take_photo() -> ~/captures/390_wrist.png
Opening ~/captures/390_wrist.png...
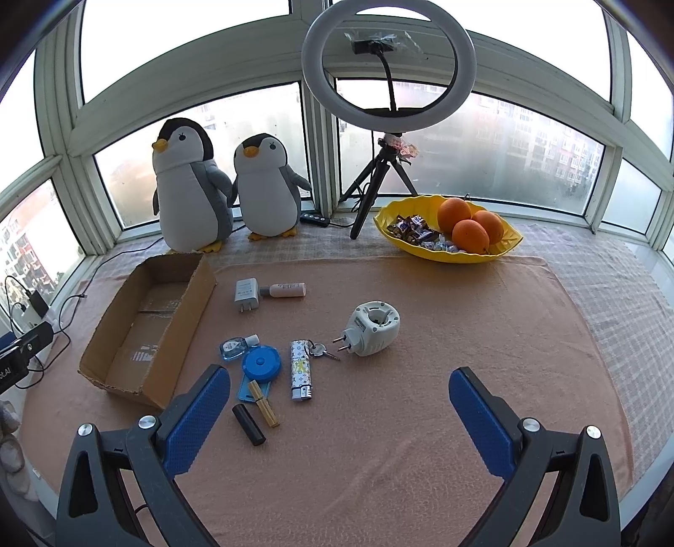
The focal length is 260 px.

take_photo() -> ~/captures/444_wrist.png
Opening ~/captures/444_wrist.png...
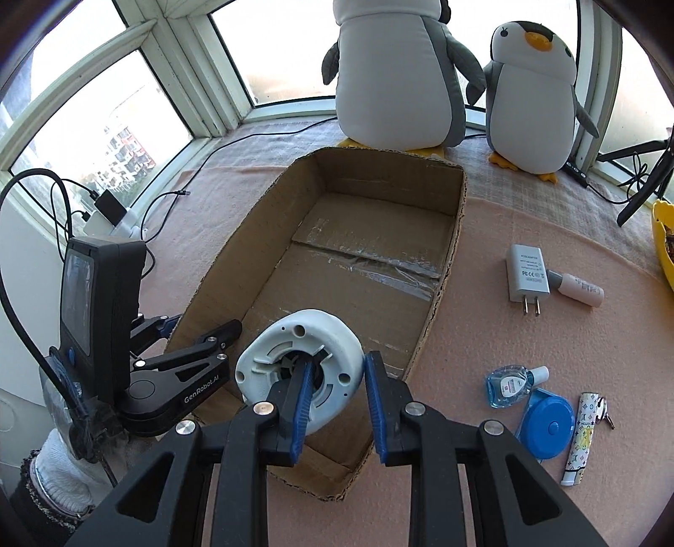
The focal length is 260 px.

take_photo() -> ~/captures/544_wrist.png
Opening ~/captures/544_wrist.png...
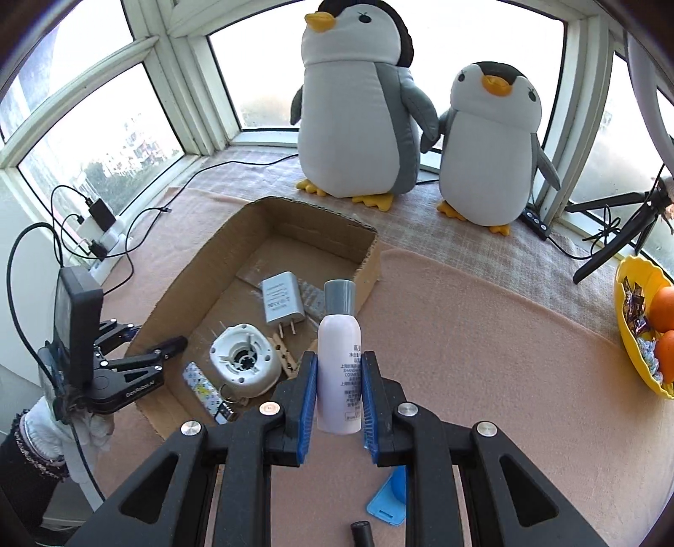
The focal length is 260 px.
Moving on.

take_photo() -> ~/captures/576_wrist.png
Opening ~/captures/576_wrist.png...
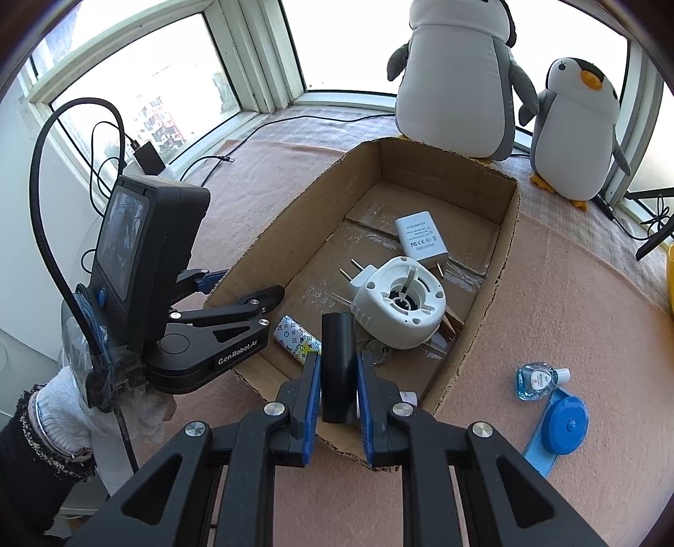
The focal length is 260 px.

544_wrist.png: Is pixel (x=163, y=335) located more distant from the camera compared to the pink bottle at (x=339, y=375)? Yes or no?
yes
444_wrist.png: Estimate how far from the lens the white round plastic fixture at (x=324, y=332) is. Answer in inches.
Roughly 4.2 inches.
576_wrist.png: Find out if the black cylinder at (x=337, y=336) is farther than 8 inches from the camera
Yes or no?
no
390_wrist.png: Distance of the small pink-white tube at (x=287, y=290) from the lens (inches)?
Somewhere near 15.4 inches.
